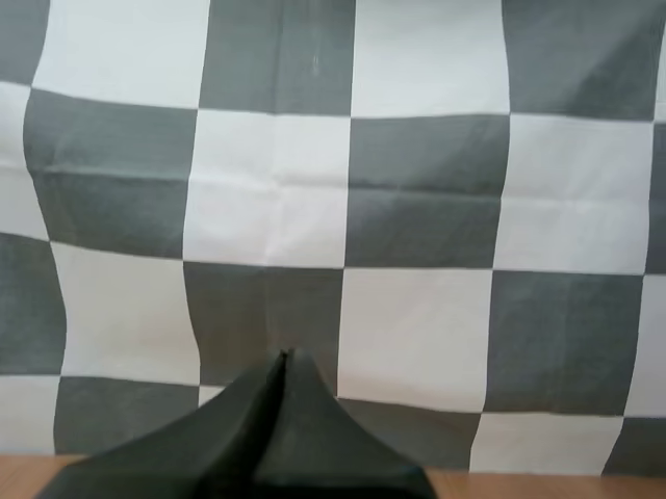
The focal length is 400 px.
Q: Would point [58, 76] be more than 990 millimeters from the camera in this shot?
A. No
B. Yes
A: A.
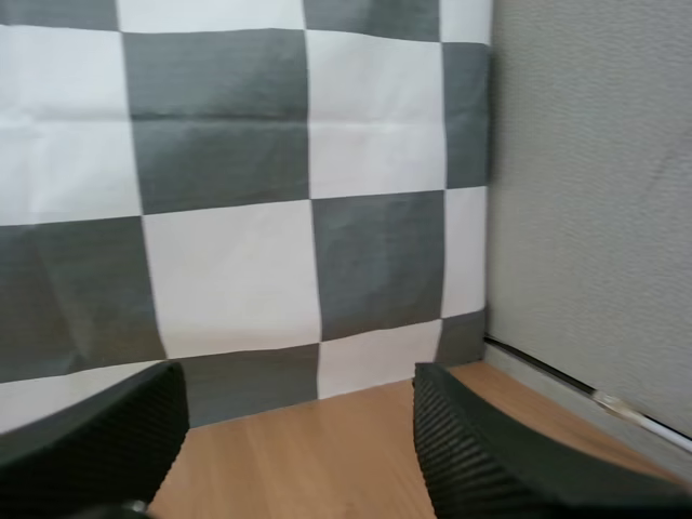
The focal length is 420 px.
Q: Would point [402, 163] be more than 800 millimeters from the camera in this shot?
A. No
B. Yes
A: A.
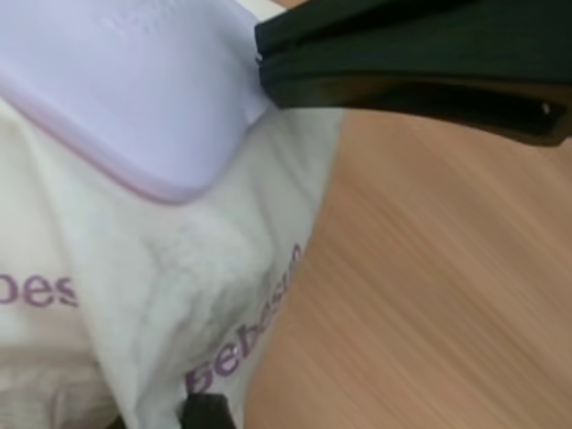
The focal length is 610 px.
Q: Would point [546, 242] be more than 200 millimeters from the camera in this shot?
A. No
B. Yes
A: B.
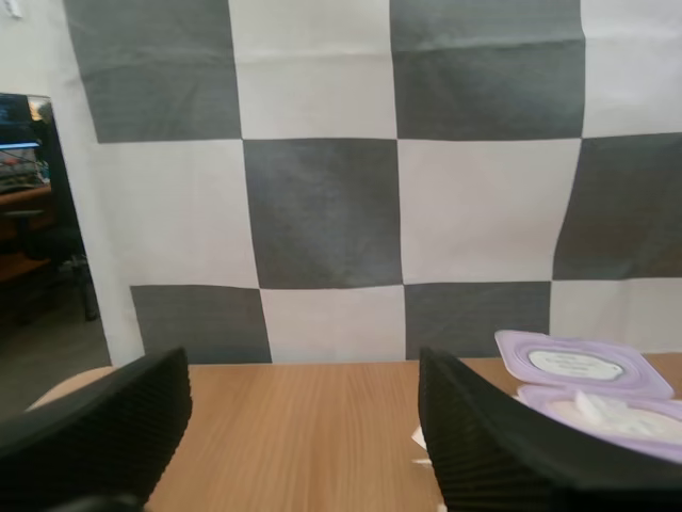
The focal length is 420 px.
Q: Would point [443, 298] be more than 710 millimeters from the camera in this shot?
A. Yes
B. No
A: B.
